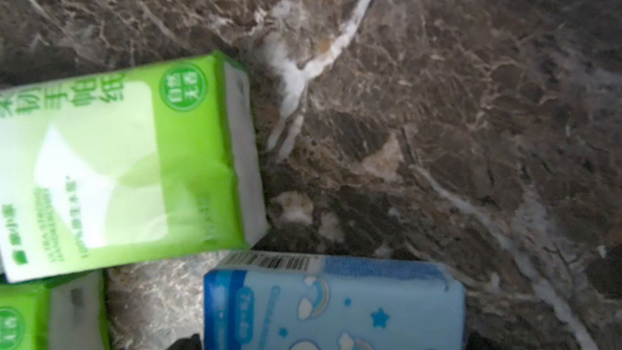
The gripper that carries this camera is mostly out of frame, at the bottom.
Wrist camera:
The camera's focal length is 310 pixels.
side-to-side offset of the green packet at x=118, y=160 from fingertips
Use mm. 57mm to the left
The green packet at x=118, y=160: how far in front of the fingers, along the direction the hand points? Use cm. 1cm
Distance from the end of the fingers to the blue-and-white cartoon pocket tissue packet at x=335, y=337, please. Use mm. 19mm
